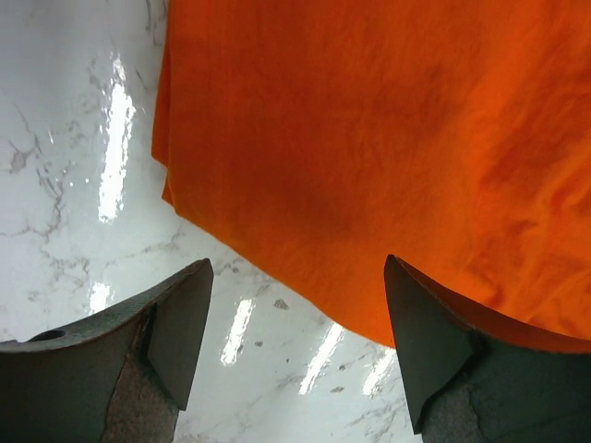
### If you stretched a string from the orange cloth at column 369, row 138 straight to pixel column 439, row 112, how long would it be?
around 3.5 centimetres

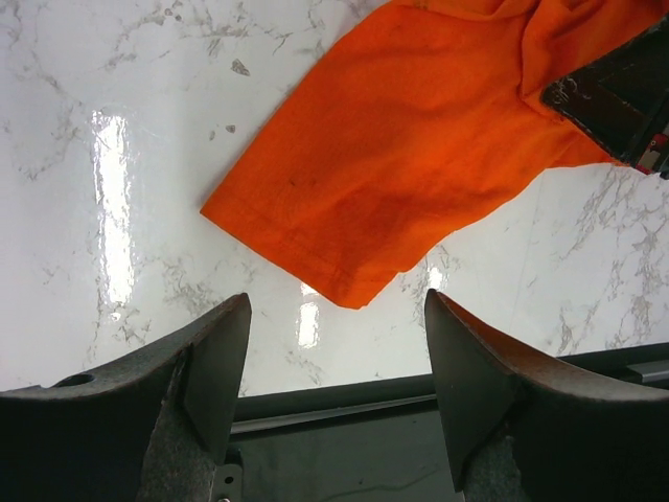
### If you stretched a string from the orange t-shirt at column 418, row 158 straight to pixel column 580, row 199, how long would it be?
around 17.4 centimetres

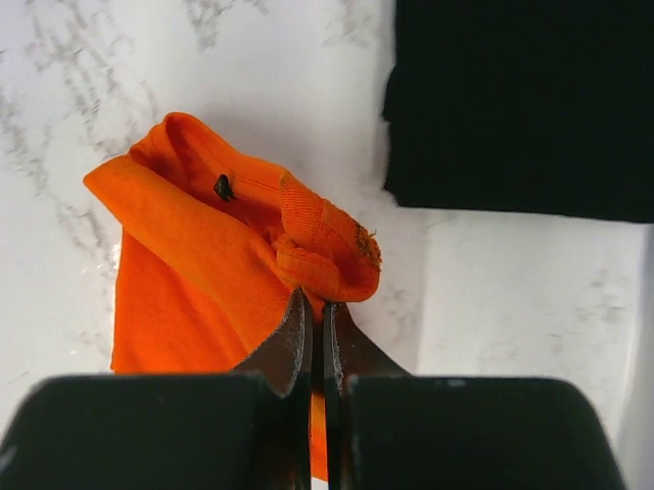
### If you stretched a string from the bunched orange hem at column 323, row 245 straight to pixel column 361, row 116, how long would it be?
around 18.6 centimetres

